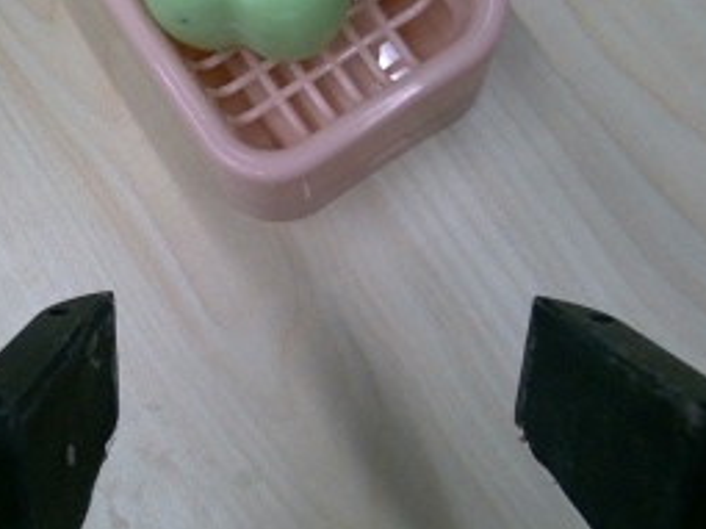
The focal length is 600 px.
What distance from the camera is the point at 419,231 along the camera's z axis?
6.92 inches

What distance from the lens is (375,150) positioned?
160mm

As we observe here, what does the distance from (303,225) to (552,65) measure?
0.281 feet

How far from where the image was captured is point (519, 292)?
17.4 centimetres

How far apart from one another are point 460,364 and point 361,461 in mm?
38

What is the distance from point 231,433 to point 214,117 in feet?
0.280

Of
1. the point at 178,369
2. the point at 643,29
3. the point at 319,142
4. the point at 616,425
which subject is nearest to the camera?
the point at 616,425

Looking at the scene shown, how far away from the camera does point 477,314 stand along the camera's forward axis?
172mm

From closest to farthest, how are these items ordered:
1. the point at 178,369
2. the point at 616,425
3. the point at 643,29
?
the point at 616,425, the point at 178,369, the point at 643,29

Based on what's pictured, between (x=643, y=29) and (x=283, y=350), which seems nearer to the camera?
(x=283, y=350)

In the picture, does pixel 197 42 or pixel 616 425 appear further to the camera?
pixel 197 42

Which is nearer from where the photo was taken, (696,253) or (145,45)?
(145,45)

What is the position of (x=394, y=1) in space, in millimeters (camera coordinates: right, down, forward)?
(11, -72, 171)

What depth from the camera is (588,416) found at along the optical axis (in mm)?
86

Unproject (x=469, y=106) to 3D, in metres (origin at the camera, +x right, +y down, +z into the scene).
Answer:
(0.032, -0.045, 0.179)

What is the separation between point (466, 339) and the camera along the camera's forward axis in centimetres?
17.1

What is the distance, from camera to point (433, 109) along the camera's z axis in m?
0.160

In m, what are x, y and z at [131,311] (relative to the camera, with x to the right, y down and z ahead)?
(-0.065, 0.014, 0.168)

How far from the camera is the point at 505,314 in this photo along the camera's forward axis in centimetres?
17.3

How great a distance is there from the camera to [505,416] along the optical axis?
16.7 cm

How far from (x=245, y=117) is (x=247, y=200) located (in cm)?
2.2

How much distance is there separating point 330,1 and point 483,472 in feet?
0.407

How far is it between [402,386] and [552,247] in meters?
0.056
